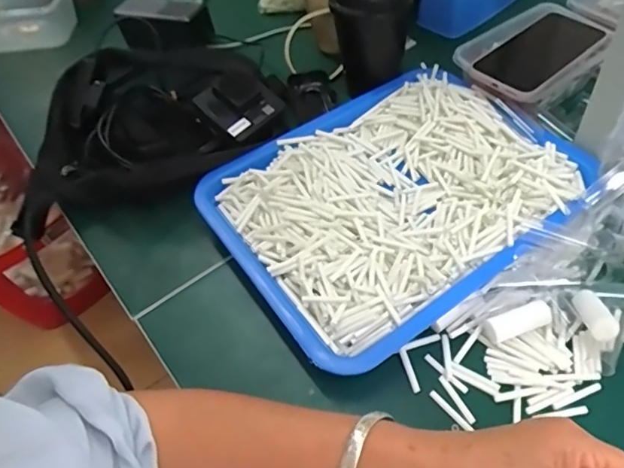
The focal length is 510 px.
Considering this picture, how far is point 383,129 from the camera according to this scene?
0.557 metres

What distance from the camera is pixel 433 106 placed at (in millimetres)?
544

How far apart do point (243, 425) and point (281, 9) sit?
2.025 ft

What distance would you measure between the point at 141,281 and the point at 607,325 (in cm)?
38.7

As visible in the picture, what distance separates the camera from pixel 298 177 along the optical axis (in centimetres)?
49.8

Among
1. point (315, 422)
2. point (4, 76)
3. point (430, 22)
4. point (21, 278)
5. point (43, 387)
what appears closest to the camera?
point (315, 422)

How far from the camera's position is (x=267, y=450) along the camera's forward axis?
0.306 m

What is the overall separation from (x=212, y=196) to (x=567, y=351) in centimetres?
34.5

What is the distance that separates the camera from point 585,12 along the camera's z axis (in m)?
0.616

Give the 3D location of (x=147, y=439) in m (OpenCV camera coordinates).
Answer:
(-0.102, 0.128, 0.324)

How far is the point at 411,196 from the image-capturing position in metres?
0.497

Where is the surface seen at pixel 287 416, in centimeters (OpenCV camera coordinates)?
(-1.5, 11.4, 31.9)

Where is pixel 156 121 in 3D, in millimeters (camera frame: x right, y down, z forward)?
(-168, -122, 561)

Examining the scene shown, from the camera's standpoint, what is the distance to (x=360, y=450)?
0.298 m

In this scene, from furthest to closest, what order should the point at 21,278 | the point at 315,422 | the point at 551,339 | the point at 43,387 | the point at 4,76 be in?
the point at 21,278, the point at 4,76, the point at 551,339, the point at 43,387, the point at 315,422

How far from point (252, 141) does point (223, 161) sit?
0.039 m

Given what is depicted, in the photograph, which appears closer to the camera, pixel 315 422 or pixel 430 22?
pixel 315 422

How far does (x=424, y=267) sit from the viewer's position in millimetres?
435

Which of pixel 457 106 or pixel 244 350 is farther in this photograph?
pixel 457 106

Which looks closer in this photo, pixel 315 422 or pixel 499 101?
pixel 315 422

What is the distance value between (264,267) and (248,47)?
39.0cm

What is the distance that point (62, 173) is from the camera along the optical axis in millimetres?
524

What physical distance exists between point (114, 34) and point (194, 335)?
1.143ft
